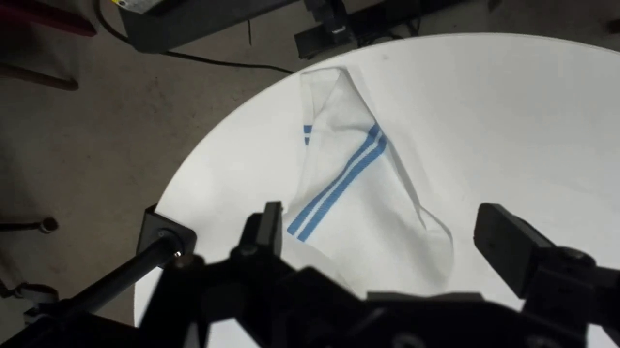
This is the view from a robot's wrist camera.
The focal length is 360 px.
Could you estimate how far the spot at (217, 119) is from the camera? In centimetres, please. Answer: roughly 132.6 cm
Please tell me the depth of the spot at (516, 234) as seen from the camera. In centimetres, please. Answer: roughly 13.2 cm
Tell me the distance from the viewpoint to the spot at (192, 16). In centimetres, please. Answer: roughly 36.9 cm
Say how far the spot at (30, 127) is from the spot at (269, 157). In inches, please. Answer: roughly 63.3 in
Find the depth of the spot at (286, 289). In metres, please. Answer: roughly 0.091 m
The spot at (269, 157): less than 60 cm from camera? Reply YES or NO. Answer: YES
